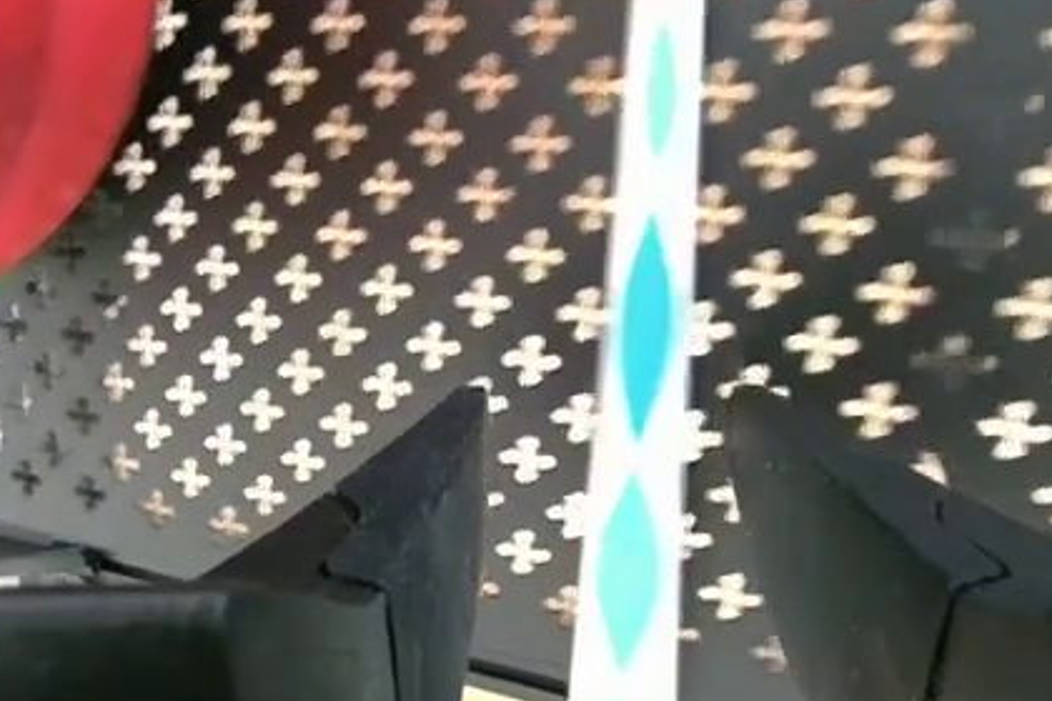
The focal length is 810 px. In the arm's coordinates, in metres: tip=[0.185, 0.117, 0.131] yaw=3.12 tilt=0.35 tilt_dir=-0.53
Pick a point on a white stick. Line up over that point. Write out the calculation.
White stick: pixel (629, 491)
Spot straight below the gripper: (608, 409)
Error right in the picture ~ 0.003 m
Error up in the picture ~ -0.012 m
Picture right, in the arm's axes = (cos(yaw), sin(yaw)) = (cos(3.12), sin(3.12)) = (-1.000, 0.022)
Picture up, in the arm's axes = (-sin(yaw), cos(yaw)) = (-0.022, -1.000)
Move = error right * picture right + error up * picture up = 0.003 * (-1.000, 0.022) + (-0.012) * (-0.022, -1.000) = (-0.003, 0.012) m
Target = tip + move = (0.185, 0.117) + (-0.003, 0.012) = (0.182, 0.129) m
Length of the move = sqrt((-0.003)**2 + 0.012**2) = 0.012 m
Already lined up (within 0.02 m)? 0.012 < 0.02, so yes
